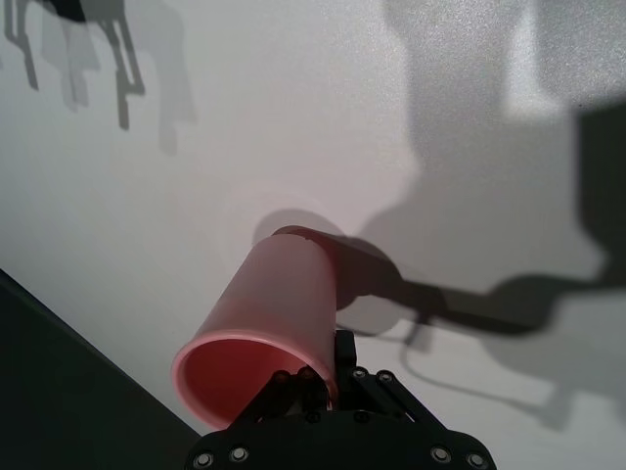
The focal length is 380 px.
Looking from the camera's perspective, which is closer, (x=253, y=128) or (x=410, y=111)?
(x=410, y=111)

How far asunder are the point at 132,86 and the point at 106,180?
0.08 m

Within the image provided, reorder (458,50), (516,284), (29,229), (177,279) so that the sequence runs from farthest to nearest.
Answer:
(29,229)
(177,279)
(516,284)
(458,50)

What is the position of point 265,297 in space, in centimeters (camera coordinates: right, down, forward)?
(-1.8, 2.5, 15.4)

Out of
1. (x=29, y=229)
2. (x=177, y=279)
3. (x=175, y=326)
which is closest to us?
(x=177, y=279)

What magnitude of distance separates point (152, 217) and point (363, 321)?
0.542 feet

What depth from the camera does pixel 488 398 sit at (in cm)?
21.5

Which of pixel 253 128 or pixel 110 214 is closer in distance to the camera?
pixel 253 128

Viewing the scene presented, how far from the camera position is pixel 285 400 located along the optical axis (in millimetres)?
130

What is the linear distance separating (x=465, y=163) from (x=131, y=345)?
35.6 cm

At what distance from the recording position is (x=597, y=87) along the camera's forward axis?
0.13 m

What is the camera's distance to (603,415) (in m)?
0.19

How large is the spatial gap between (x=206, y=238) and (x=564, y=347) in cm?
21.3

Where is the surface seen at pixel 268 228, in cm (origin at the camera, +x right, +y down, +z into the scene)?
(-2.5, -0.3, 23.1)

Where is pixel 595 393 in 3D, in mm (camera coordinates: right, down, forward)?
(139, 77, 185)

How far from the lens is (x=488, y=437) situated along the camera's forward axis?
0.23m

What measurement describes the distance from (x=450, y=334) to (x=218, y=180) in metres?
0.16

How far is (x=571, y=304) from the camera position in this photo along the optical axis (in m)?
0.17

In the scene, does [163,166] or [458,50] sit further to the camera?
[163,166]

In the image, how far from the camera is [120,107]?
0.24m

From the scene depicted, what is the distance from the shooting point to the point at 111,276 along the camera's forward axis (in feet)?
1.11

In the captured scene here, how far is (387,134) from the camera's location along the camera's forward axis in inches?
6.81

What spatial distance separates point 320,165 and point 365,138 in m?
0.03
